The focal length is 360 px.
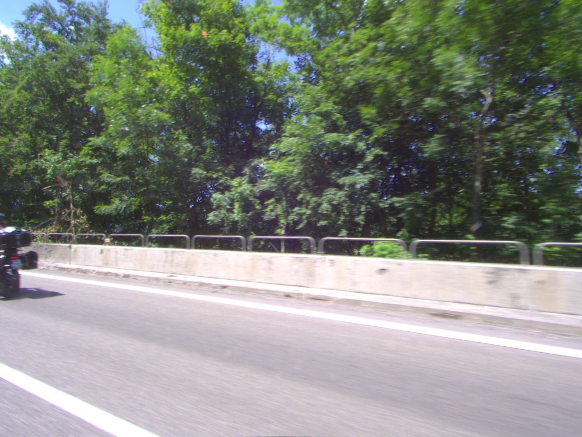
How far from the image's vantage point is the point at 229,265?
9.29 meters

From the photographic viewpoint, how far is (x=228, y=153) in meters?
20.1

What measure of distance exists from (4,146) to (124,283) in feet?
64.3

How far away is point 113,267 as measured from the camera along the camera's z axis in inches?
464

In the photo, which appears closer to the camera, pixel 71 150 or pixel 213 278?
pixel 213 278

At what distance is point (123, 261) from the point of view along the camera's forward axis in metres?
11.6

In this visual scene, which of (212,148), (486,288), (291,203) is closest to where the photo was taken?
(486,288)

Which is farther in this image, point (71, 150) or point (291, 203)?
point (71, 150)

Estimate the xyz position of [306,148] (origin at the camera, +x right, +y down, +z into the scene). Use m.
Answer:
(0.65, -2.86, 15.24)

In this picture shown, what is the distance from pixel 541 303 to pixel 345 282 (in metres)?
3.39

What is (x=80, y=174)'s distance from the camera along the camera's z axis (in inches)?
961

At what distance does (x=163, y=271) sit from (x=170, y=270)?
0.31 metres

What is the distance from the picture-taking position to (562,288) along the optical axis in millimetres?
5794

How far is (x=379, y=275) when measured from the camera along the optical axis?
23.9 feet

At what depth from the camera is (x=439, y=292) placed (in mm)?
6701

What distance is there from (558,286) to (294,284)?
16.0 feet

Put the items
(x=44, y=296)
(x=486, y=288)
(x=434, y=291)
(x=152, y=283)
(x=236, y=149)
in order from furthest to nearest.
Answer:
(x=236, y=149) > (x=152, y=283) > (x=44, y=296) > (x=434, y=291) > (x=486, y=288)

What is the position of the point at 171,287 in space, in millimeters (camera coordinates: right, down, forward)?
(-2993, 1650, 8832)

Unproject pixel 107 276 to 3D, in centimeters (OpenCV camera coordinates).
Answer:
(-557, 169, 1063)

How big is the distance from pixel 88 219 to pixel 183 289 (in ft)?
63.4

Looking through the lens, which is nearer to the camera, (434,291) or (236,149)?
(434,291)

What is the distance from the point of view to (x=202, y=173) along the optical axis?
16.8 meters

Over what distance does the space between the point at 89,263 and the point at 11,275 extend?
17.1 feet
